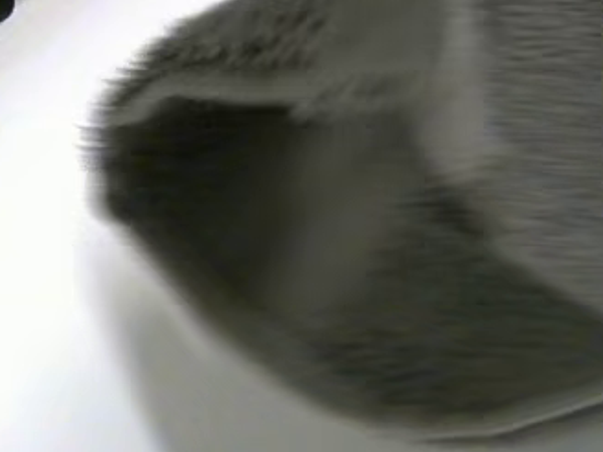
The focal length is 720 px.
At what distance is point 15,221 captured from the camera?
35.1 centimetres

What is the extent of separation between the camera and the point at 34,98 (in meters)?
0.456

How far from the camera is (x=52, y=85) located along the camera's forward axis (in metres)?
0.461

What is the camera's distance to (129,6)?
1.634 ft

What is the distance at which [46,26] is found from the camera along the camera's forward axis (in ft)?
1.759

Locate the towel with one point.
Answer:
(394, 215)

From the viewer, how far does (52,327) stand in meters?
0.294

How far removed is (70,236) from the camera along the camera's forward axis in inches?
12.94

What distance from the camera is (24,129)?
0.425 metres
